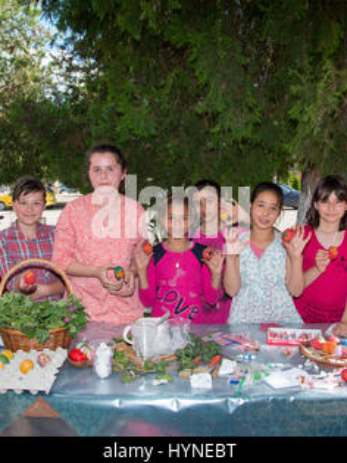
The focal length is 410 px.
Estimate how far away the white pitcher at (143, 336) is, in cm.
202.9
